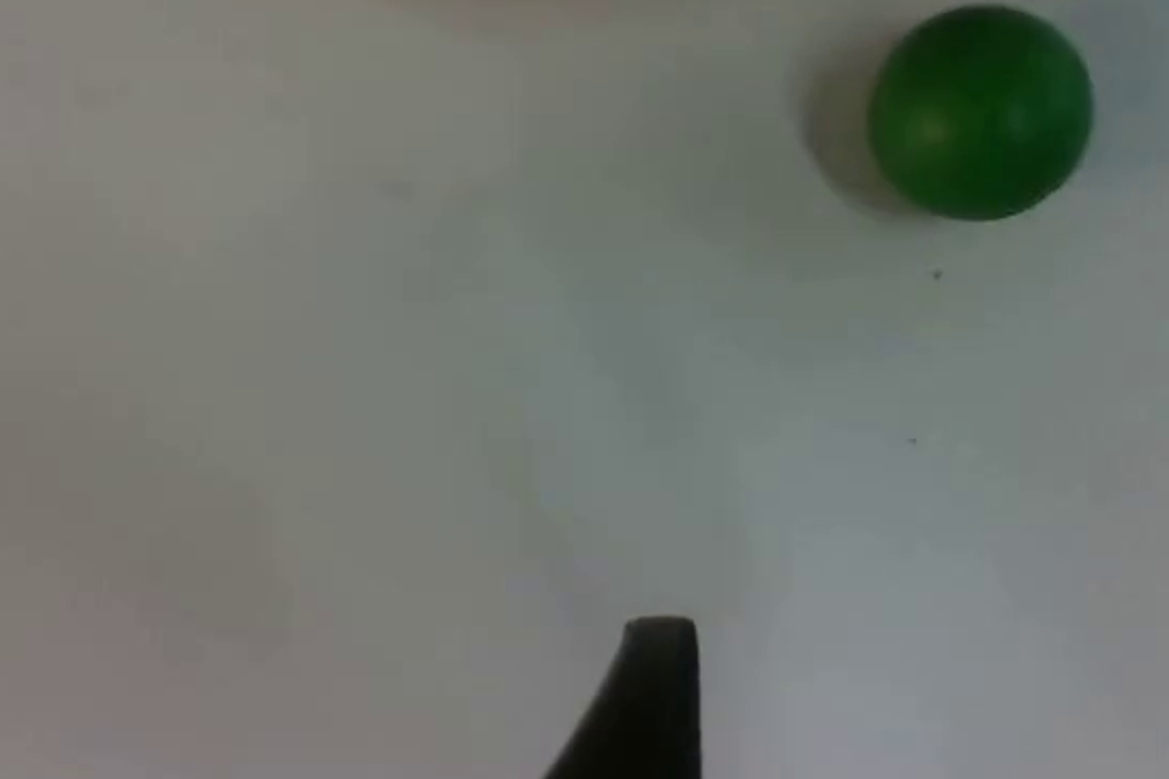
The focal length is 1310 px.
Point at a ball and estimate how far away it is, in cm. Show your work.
Pixel: (981, 110)
Edge pixels: (868, 112), (1092, 112)
Apparent size = 1092 - 868 = 224 px
Real size ≈ 4.3 cm
Depth = focal length × real size / apparent size = 1310 × 4.3 / 224 = 25.1 cm
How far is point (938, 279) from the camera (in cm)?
28.0
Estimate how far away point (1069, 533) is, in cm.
27.6
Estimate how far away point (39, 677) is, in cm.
23.3
